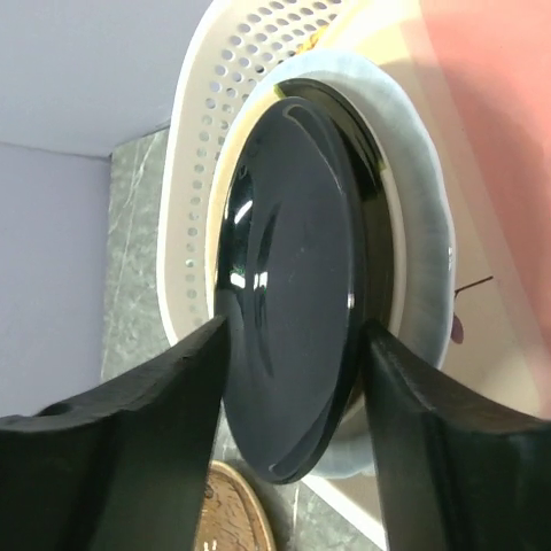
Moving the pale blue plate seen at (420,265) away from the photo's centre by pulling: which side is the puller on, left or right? right
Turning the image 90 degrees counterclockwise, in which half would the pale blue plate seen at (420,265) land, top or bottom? top
